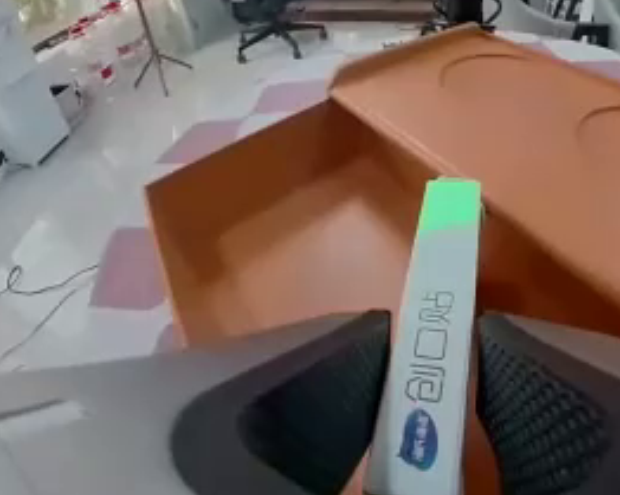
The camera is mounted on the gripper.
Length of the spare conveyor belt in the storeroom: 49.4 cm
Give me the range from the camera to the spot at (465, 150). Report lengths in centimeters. 14.8
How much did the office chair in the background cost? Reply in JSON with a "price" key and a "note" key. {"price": null, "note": "can't tell the price from a photo"}
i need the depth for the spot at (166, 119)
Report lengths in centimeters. 192.8
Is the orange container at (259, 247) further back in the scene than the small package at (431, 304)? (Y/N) Y.
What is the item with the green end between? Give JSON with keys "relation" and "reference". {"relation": "between", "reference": "the two gripper fingers"}
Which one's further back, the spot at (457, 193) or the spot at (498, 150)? spot at (498, 150)
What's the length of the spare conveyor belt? 49.4 cm
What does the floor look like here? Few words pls shiny, pale with pinkish patches
